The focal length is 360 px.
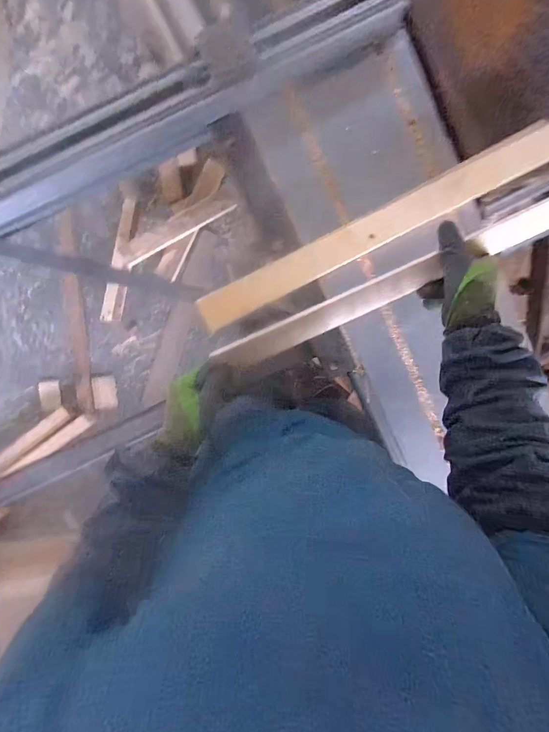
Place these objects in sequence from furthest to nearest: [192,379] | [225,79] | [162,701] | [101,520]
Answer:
[225,79]
[192,379]
[101,520]
[162,701]

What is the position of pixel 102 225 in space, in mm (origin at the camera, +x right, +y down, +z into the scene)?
(-732, -603, 1567)

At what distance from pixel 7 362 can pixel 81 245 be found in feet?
1.965

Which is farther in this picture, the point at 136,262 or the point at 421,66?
the point at 136,262

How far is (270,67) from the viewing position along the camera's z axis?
0.595 metres

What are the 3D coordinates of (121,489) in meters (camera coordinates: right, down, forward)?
(-0.187, 0.151, 0.445)

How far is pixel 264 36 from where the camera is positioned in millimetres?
593

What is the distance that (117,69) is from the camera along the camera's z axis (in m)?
1.624

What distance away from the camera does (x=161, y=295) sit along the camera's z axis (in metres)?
1.514

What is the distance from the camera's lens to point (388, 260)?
2.074 feet

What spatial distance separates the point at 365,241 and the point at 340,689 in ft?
1.921

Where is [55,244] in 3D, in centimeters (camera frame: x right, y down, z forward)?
(-92.2, -51.3, 155.1)

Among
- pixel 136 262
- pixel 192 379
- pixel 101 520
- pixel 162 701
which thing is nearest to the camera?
pixel 162 701

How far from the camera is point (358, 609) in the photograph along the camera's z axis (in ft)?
1.173

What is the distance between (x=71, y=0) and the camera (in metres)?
1.633

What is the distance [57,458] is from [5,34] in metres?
1.488

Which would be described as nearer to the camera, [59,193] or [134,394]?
[59,193]

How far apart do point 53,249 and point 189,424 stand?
1.458 m

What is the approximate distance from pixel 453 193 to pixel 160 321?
4.013 ft

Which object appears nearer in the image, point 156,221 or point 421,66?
point 421,66

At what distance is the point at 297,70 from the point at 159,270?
1031 millimetres

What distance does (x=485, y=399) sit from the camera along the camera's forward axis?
0.393 metres

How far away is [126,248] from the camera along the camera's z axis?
1432 millimetres
